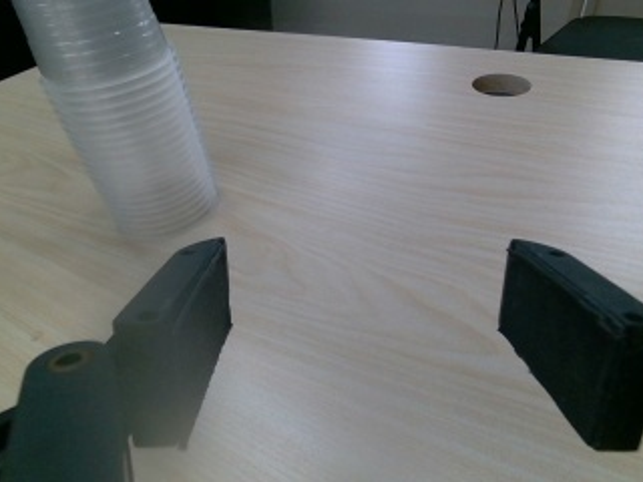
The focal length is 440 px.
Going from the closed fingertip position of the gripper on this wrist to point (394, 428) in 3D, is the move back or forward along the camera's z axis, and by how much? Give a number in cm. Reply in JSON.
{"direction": "forward", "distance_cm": 5.6}

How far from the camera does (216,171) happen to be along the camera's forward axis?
321mm

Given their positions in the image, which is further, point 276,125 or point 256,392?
point 276,125

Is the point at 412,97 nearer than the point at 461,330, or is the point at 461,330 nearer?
the point at 461,330

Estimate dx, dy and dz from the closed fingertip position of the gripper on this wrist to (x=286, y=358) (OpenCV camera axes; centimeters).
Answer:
(-2.6, 4.7, 8.5)

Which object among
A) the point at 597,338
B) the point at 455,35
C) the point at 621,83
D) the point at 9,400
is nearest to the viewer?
the point at 597,338

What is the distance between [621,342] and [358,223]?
0.199m

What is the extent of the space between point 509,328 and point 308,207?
19.0 centimetres

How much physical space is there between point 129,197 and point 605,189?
0.279 m

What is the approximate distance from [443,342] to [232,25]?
1.330m

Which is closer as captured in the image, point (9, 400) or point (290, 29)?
point (9, 400)

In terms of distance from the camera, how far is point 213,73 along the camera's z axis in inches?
18.52

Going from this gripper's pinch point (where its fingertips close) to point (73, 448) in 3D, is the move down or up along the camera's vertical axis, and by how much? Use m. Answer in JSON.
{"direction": "down", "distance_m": 0.017}

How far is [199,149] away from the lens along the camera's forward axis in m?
0.265

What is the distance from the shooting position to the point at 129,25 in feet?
0.663

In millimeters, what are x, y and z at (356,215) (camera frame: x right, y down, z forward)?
(22, -15, 266)

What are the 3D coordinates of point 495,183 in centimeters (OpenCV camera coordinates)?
(11.1, -3.7, 27.7)

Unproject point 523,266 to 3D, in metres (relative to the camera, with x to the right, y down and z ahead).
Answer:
(0.043, 0.005, 0.092)

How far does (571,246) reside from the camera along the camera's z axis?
23.0cm

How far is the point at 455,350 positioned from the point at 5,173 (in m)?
0.369

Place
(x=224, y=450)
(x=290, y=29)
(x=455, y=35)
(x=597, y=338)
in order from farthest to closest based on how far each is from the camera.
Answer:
(x=290, y=29) > (x=455, y=35) > (x=224, y=450) > (x=597, y=338)

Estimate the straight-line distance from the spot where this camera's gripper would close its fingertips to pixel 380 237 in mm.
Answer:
140

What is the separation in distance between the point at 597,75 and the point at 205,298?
1.390ft

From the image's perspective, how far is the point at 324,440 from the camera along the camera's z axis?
16.8 centimetres

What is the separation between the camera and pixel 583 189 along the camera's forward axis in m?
0.264

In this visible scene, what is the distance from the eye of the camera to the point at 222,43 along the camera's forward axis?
1.791 ft

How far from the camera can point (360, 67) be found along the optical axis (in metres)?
0.443
